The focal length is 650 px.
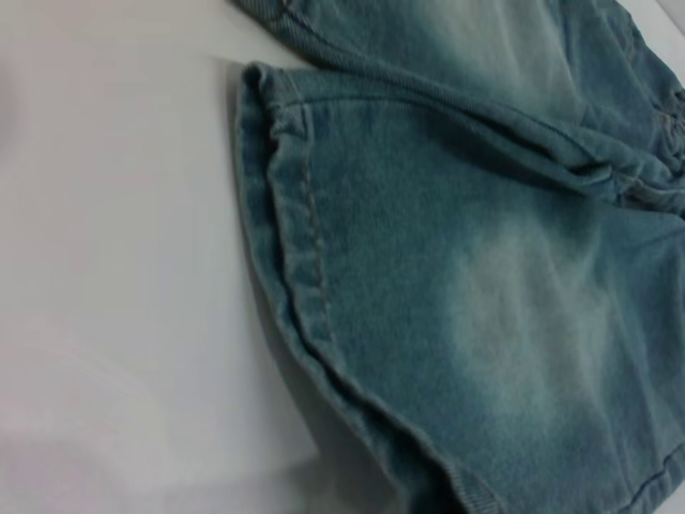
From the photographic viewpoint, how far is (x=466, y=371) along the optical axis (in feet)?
0.813

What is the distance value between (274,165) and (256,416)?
73 mm

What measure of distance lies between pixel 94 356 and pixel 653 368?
0.340 meters

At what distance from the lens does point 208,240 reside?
0.176 m

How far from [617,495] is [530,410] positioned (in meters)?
0.082

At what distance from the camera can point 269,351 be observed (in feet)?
0.605

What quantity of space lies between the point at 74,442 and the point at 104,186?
0.059m

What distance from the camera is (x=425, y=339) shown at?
0.766 feet

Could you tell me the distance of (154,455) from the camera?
153 mm

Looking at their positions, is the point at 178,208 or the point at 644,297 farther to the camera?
the point at 644,297

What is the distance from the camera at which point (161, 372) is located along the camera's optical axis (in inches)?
6.24

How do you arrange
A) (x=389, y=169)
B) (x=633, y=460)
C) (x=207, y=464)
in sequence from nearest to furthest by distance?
1. (x=207, y=464)
2. (x=389, y=169)
3. (x=633, y=460)

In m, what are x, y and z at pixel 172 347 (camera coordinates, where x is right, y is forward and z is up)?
(-0.040, 0.162, -0.022)

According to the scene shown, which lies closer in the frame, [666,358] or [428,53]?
[428,53]

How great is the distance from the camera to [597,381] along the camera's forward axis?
0.324m

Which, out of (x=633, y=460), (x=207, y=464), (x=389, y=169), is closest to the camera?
(x=207, y=464)

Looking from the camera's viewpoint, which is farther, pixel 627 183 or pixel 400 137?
pixel 627 183

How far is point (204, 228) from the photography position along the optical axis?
176 mm

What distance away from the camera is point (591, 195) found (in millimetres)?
322

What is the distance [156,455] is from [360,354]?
74 mm

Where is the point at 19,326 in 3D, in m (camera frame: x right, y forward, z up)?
(-0.065, 0.137, -0.014)

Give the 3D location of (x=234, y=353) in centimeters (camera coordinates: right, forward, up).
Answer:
(-2.7, 17.6, -2.6)

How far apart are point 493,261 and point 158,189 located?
158 millimetres
